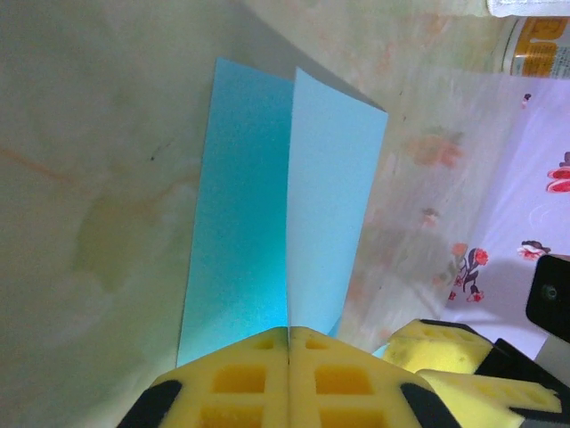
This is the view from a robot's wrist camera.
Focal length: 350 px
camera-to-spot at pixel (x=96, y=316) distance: 72 mm
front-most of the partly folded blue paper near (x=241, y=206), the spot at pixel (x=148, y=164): The spot at pixel (x=148, y=164)
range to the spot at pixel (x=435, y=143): 231 mm
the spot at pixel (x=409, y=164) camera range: 203 mm
